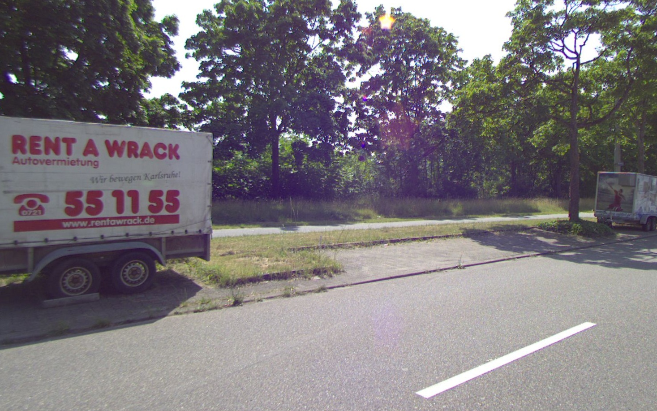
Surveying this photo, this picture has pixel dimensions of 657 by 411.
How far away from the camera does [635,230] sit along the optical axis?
1721 centimetres

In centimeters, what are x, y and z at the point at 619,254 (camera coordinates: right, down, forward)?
(754, 122, 1107)

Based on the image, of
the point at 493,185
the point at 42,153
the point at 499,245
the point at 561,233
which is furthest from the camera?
the point at 493,185

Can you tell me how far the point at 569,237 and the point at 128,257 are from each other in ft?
45.1

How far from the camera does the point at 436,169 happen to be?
43.0m

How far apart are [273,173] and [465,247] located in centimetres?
1822

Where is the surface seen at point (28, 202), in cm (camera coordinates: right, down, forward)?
(-375, -4, 587)

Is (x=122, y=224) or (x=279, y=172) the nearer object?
(x=122, y=224)

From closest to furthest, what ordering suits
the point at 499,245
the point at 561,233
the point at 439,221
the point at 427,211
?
the point at 499,245, the point at 561,233, the point at 439,221, the point at 427,211

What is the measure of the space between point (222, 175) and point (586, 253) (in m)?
20.6

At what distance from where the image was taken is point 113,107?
59.2ft

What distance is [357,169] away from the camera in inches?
1382

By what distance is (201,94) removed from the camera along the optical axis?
2437cm

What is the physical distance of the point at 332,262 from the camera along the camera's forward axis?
8.33m

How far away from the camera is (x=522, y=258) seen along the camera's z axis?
1034 cm

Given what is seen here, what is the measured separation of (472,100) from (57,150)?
1593cm

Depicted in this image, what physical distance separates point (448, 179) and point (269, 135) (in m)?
18.9

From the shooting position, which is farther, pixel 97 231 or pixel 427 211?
pixel 427 211

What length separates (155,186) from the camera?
22.0 ft

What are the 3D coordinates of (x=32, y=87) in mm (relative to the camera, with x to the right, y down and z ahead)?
(-9768, -3765, 15346)

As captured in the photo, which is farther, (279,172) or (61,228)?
(279,172)

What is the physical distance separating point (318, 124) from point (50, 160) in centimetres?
1521

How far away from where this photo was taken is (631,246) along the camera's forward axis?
12829 mm
